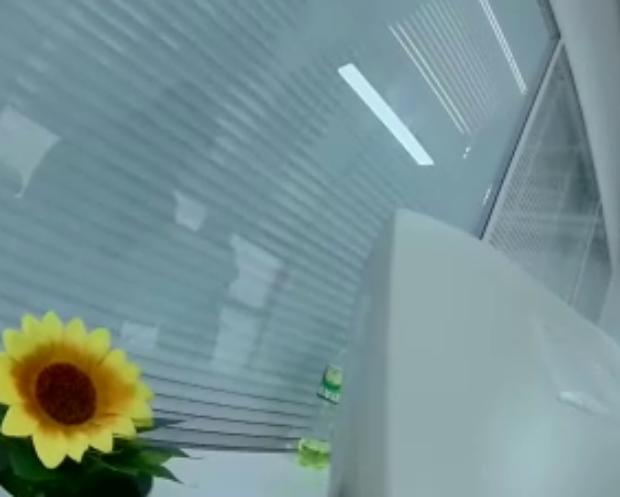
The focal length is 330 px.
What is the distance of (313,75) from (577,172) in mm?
1406

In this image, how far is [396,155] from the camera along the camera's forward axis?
2.173 ft

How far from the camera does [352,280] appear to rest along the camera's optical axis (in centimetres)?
63.3

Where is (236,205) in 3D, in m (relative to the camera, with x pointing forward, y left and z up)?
(0.513, 0.103, 0.060)

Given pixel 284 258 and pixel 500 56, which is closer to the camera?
pixel 284 258

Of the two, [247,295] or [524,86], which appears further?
[524,86]

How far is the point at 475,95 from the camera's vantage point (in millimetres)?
779

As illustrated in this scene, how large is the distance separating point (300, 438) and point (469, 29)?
99.9 cm

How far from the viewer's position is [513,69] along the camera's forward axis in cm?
86.3

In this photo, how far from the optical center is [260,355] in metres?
0.55

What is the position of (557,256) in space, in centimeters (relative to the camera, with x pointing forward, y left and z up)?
(119.0, -105.1, 1.2)

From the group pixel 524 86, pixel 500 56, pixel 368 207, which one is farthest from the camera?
pixel 524 86

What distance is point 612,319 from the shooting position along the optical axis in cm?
190.5

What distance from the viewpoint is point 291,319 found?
1.873 ft

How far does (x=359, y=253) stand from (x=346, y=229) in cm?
5.5

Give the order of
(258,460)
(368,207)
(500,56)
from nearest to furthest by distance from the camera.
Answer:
(258,460) → (368,207) → (500,56)

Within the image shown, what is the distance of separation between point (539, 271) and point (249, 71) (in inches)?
46.08

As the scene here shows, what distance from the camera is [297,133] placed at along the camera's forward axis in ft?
1.81

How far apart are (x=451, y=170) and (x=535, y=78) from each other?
60.2 cm

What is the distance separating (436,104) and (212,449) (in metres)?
0.78

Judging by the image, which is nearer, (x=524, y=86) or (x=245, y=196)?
(x=245, y=196)

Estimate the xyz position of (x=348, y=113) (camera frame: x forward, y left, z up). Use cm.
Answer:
(59.5, -5.4, 23.5)

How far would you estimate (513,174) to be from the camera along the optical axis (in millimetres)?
878
